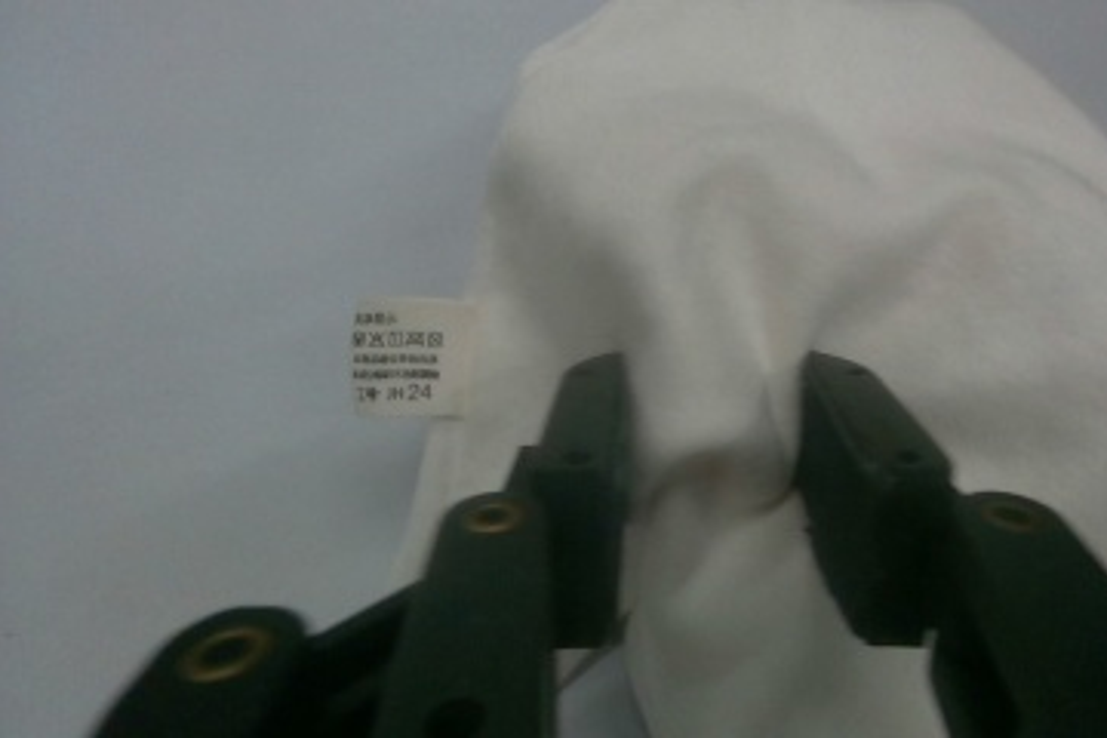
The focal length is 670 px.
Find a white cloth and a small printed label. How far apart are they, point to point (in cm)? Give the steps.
White cloth: at (856, 262), depth ≈ 13.3 cm
Small printed label: at (404, 358), depth ≈ 12.3 cm
Offset in the image plane ≈ 8.9 cm
Depth offset = 13.3 - 12.3 = 1.0 cm
Total distance = sqrt(offset in the image plane^2 + depth offset^2) = sqrt(8.9^2 + 1.0^2) = 9.0 cm
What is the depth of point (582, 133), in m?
0.141
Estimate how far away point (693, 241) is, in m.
0.118
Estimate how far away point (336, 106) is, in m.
0.196
